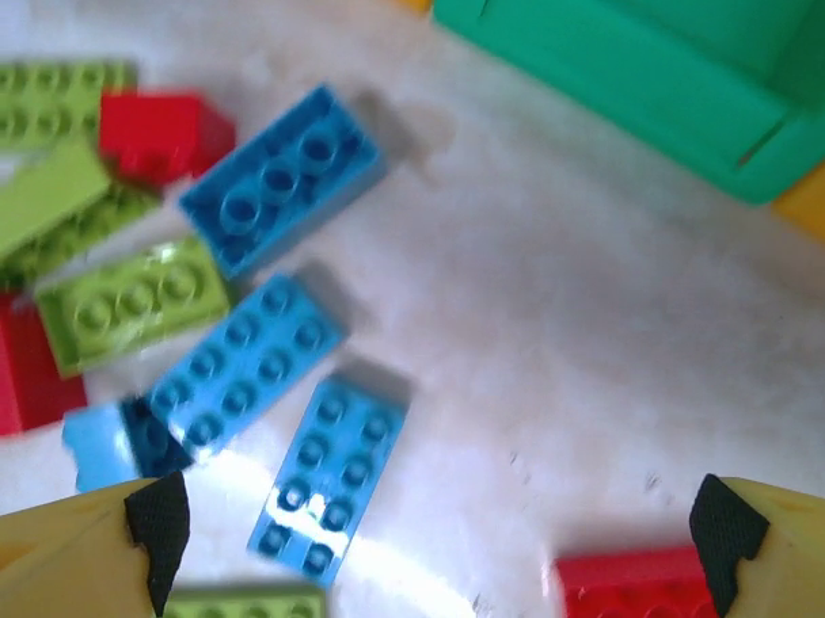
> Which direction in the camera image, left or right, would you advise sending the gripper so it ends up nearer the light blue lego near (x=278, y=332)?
left
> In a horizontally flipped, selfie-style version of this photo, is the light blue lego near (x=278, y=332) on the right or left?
right
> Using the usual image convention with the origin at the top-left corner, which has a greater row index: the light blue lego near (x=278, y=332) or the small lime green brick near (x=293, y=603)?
the small lime green brick
